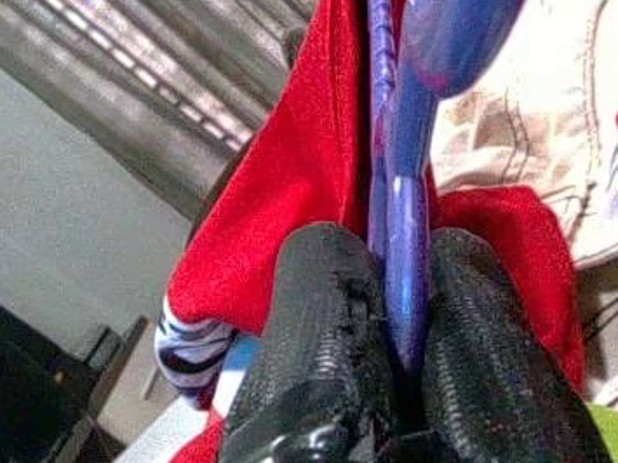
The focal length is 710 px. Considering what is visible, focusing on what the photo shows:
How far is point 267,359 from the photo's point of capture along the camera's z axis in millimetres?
68

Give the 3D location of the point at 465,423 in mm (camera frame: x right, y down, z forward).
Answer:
(14, 17, 62)

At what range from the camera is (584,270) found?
244mm

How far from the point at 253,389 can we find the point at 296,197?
0.131m

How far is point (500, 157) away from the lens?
299 mm

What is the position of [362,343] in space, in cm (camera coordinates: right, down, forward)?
(0.5, 1.1, 6.7)

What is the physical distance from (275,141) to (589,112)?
5.51 inches

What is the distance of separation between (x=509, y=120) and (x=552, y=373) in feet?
0.814

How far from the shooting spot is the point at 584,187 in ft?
0.818

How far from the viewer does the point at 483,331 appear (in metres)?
0.069

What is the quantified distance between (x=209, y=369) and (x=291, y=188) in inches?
3.44

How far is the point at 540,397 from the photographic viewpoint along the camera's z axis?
2.48 inches

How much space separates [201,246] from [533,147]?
0.150 meters

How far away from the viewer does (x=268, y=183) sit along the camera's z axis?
0.201 metres

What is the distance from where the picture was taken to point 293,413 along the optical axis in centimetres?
6.1

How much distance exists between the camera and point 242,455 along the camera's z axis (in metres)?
0.060

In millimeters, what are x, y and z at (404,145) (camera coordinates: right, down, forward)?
(10, -9, 74)
